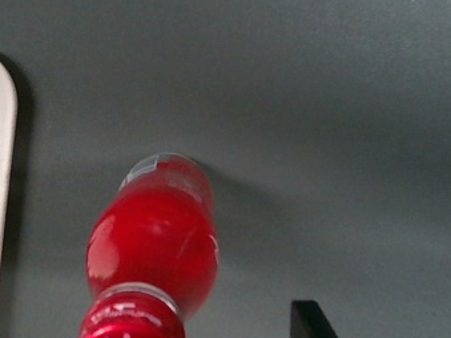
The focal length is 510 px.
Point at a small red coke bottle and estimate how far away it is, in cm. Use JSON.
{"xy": [152, 254], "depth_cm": 16.6}
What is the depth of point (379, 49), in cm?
29.7
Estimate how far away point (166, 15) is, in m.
0.30
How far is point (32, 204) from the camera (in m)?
0.31
